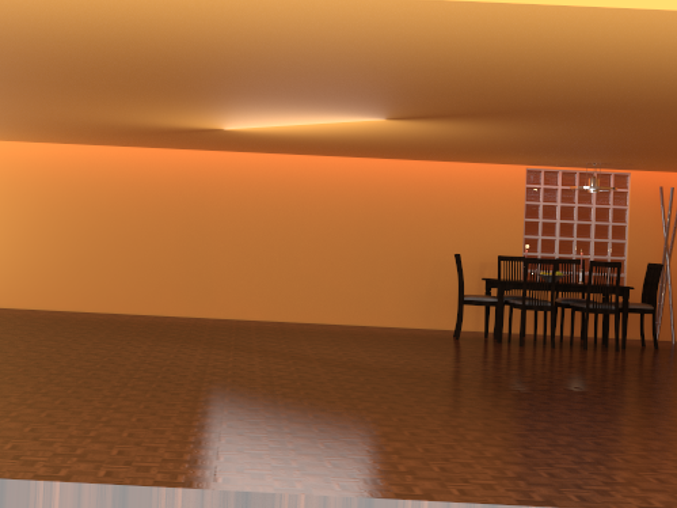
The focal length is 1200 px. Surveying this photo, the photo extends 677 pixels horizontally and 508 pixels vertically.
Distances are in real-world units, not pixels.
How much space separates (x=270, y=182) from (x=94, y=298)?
7.21ft

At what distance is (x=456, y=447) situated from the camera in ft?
17.5

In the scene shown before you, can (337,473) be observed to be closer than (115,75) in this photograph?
Yes

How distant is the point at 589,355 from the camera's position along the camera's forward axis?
415 inches

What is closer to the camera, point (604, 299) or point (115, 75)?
point (115, 75)

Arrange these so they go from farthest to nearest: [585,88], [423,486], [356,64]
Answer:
[585,88] → [356,64] → [423,486]

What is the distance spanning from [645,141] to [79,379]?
4701 mm

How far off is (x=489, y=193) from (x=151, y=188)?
3512mm

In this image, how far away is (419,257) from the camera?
12.6 m

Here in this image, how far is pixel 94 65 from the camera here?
20.0ft

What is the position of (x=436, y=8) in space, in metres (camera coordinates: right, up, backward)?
(0.35, 0.88, -4.32)

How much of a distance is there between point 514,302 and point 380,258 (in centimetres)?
182

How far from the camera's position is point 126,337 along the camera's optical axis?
9723 mm

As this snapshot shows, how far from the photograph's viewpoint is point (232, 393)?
21.9 feet

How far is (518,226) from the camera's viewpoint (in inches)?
501

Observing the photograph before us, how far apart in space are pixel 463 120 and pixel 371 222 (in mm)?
4527

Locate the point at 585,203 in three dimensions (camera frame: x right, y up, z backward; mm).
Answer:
(2547, 534, -12785)

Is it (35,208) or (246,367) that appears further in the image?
(35,208)

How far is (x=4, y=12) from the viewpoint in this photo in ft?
15.3

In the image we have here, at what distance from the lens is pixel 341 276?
495 inches

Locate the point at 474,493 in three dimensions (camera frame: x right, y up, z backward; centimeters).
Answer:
(48, -85, -436)

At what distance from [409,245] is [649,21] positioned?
8.24m

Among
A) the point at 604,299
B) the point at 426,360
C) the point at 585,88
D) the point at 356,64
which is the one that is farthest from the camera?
the point at 604,299
